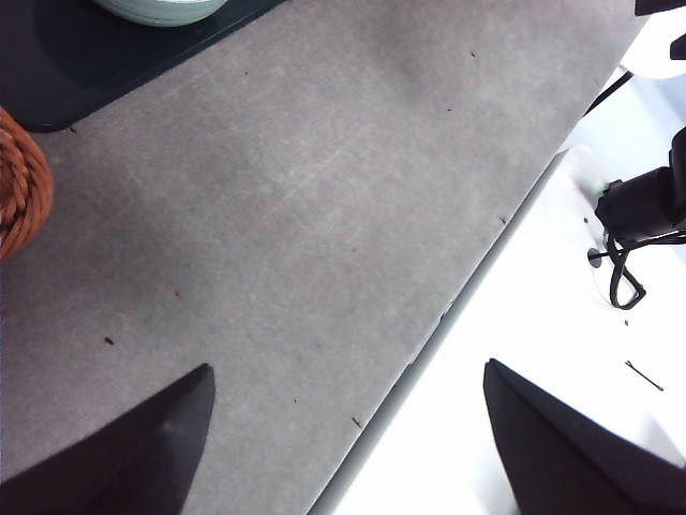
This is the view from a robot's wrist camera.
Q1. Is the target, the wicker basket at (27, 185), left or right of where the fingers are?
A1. left

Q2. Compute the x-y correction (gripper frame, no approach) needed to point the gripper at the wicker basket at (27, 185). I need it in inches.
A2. 5.5 to the left / 1.1 up

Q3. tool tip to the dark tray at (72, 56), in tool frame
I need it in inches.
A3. 6.5 to the left / 3.2 up / 8.0 forward

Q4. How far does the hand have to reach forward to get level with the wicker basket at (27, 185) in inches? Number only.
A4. 4.0

